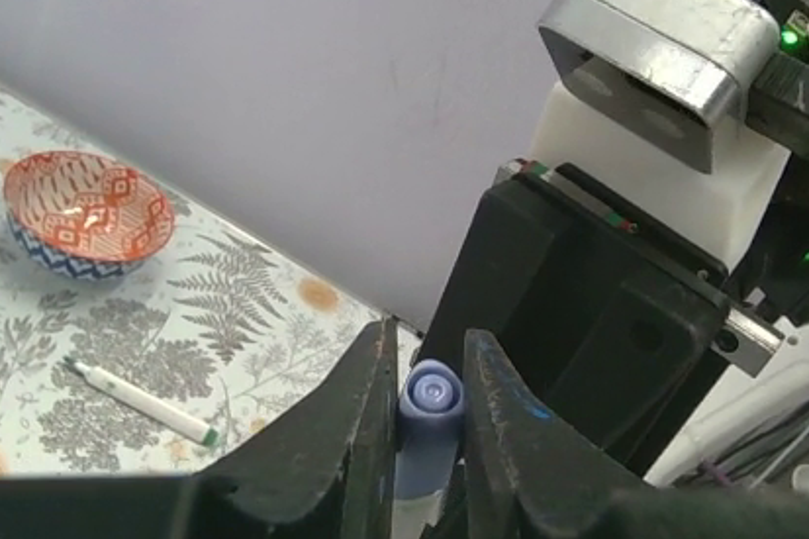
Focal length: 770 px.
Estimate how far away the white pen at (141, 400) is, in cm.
49.8
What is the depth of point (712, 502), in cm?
3.3
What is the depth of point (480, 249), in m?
0.184
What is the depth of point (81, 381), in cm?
49.3
